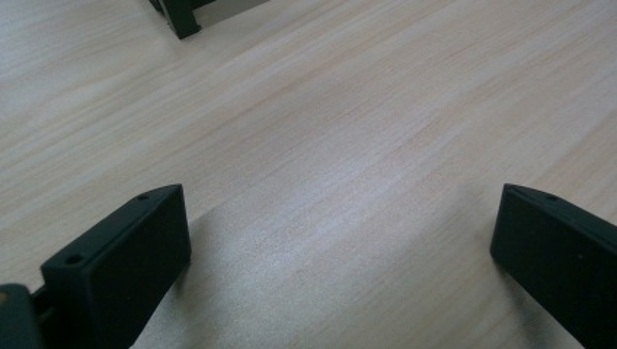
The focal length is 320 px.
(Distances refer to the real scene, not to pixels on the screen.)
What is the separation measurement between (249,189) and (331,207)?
35mm

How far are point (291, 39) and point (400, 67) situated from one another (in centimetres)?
6.2

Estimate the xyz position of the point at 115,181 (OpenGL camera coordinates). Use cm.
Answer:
(-8.3, -0.3, -13.6)

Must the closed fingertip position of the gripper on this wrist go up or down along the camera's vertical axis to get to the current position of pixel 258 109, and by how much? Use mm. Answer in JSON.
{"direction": "up", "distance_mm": 38}

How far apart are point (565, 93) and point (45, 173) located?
24.4cm

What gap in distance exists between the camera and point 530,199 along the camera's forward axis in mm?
79

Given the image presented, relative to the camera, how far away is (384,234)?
12.1 centimetres

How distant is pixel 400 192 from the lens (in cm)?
12.6

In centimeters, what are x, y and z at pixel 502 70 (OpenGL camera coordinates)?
(9.8, 5.3, -15.9)

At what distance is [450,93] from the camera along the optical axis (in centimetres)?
15.2

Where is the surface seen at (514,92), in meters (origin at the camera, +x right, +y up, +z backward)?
(0.099, 0.040, -0.151)

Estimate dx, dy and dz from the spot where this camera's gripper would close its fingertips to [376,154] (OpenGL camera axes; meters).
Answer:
(0.019, 0.016, -0.022)

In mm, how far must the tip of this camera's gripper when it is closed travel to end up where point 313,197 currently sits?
18

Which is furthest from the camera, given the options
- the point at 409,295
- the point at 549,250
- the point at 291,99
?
the point at 291,99

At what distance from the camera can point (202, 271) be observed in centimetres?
9.6

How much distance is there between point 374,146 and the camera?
0.137m

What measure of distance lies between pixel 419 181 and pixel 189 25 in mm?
147

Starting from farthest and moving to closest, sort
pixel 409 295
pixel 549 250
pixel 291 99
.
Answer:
pixel 291 99, pixel 409 295, pixel 549 250

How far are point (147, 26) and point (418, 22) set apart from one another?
158 millimetres

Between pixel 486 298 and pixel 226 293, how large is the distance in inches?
3.45

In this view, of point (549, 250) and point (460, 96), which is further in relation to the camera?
point (460, 96)

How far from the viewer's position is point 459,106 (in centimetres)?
14.7

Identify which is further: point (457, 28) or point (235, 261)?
point (457, 28)

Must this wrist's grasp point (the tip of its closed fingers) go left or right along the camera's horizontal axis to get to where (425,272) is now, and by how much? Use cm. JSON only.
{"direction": "right", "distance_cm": 3.2}

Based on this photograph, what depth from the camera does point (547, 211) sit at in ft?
0.238

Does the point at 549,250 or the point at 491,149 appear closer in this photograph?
the point at 549,250

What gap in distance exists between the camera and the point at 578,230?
66 millimetres
